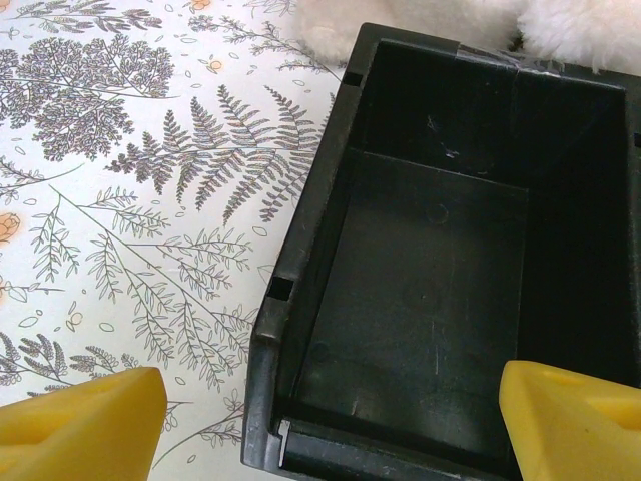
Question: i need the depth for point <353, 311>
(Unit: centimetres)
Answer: 19.3 cm

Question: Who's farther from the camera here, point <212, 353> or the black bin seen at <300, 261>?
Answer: Point <212, 353>

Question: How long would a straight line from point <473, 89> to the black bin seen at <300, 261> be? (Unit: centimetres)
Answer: 11.6 cm

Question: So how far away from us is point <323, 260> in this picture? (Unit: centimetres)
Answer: 16.6 cm

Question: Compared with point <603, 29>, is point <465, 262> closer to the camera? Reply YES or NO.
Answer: NO

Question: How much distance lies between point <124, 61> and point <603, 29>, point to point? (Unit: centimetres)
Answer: 27.4 cm

